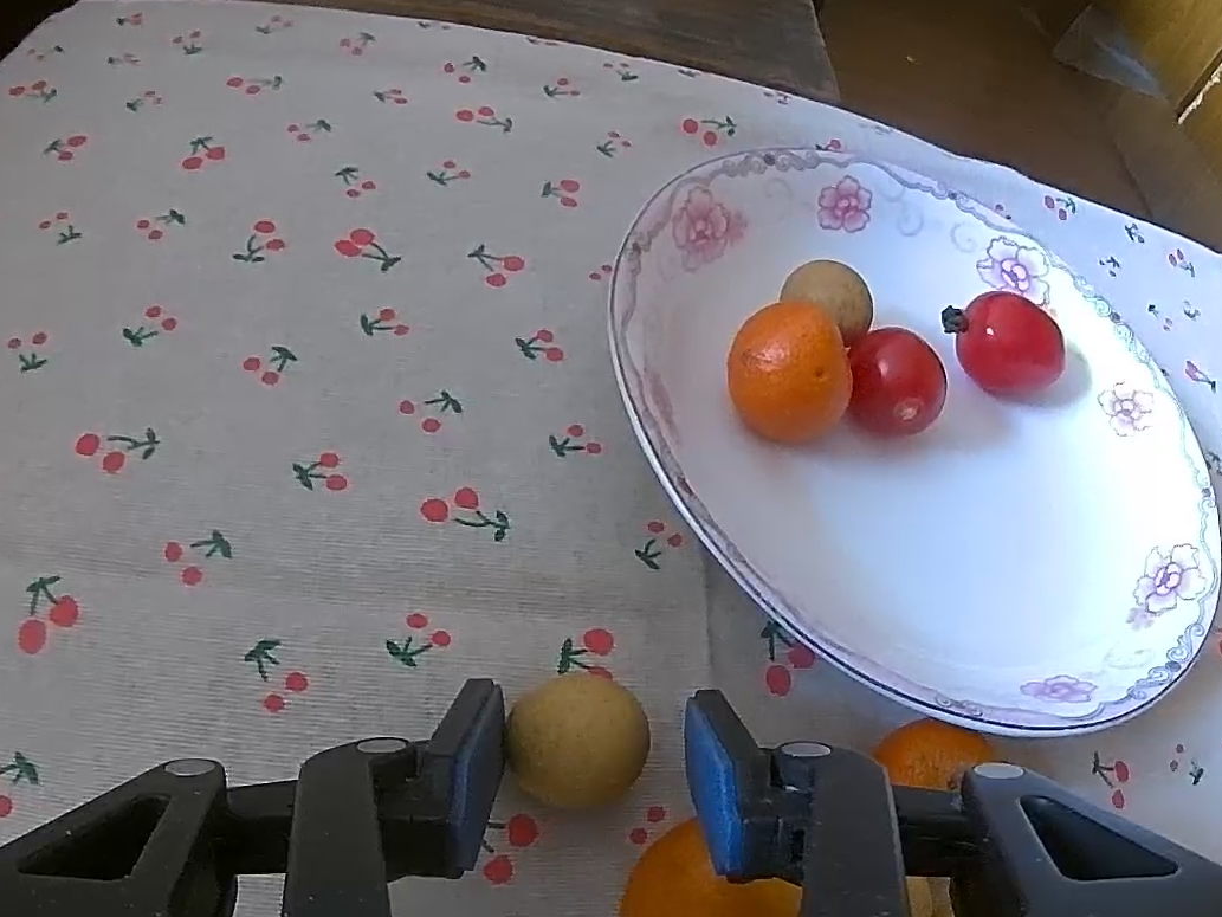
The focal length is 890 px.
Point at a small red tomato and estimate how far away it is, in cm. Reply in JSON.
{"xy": [897, 398], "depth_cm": 21.8}
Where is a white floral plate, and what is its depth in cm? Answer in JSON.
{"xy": [1015, 568], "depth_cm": 22.3}
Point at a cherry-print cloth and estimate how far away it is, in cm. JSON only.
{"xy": [200, 408], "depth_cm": 19.2}
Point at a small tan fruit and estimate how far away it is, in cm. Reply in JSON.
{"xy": [581, 729], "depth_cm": 15.1}
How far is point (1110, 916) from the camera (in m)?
0.061
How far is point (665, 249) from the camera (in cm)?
22.1
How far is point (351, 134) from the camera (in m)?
0.259
